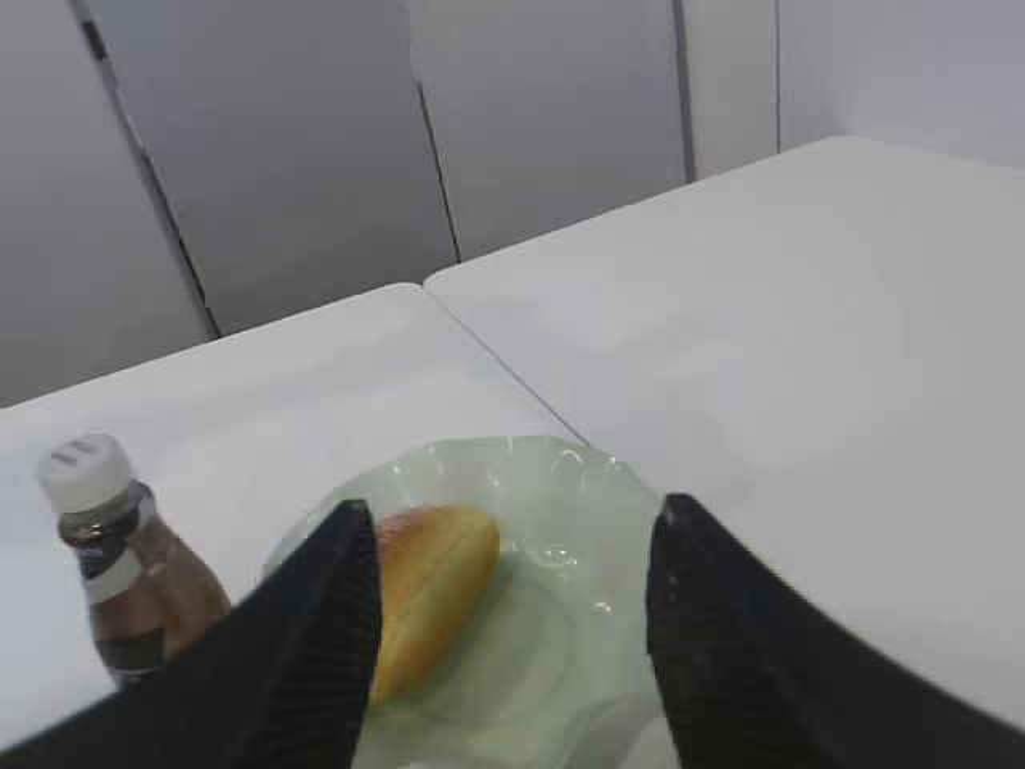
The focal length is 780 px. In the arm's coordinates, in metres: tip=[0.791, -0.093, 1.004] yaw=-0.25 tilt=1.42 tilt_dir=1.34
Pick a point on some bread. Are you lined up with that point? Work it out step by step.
Bread: at (436, 551)
Where the gripper would land if lowered vertically: below the image
Offset right in the image ≈ -0.057 m
Offset up in the image ≈ 0.191 m
Image right, in the arm's axes = (cos(yaw), sin(yaw)) = (cos(-0.25), sin(-0.25)) = (0.969, -0.247)
Image up, in the arm's axes = (-sin(yaw), cos(yaw)) = (0.247, 0.969)
Move = offset right × image right + offset up × image up = -0.057 × (0.969, -0.247) + 0.191 × (0.247, 0.969) = (-0.008, 0.199) m
New position = tip + move = (0.791, -0.093) + (-0.008, 0.199) = (0.783, 0.106) m
Length of the move = √((-0.008)² + 0.199²) = 0.199 m
Lined up (within 0.02 m)? 0.199 ≥ 0.02, so no
